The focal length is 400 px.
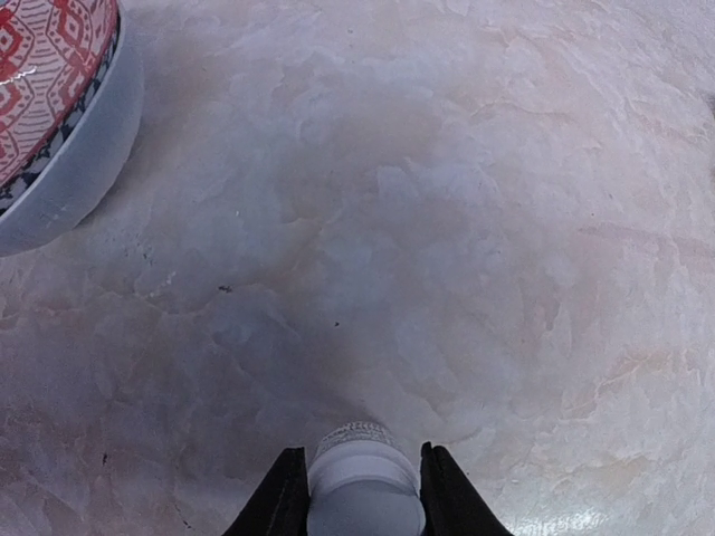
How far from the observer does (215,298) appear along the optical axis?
148 mm

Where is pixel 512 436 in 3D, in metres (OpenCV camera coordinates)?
(0.062, 0.067, 0.141)

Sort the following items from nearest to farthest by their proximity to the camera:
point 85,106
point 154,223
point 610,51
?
1. point 85,106
2. point 154,223
3. point 610,51

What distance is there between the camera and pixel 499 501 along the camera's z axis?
0.134 m

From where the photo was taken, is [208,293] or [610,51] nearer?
[208,293]

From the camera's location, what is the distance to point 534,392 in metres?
0.145

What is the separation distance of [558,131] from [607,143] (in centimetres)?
3.2

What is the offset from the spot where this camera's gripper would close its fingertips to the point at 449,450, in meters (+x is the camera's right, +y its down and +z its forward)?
(0.034, 0.020, 0.045)

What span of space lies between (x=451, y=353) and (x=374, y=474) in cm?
7.4

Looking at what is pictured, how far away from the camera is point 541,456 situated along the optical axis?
13.9 centimetres

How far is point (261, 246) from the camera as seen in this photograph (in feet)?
0.504

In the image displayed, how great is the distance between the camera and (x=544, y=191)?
0.166 meters

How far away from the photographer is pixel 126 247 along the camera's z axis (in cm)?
15.1

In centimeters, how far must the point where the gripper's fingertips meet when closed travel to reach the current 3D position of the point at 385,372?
5.3

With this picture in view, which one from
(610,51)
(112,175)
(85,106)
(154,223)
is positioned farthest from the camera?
(610,51)

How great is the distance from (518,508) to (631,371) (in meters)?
0.081

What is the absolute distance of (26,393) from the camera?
132 mm

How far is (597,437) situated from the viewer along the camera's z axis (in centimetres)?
14.2

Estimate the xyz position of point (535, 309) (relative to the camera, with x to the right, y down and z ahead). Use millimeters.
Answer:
(74, 17, 153)

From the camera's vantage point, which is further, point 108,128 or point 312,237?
point 312,237

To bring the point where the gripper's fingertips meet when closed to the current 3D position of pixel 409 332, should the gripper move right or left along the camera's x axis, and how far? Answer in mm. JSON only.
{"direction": "right", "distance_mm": 18}

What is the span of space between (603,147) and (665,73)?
0.119 metres

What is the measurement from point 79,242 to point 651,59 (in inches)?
14.47

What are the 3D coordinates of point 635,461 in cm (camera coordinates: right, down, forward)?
(13.1, 9.1, 13.9)

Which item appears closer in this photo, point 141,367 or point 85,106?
point 85,106

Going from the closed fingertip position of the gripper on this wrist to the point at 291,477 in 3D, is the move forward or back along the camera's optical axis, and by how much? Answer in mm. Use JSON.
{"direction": "back", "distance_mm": 17}

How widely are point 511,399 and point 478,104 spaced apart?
0.136m
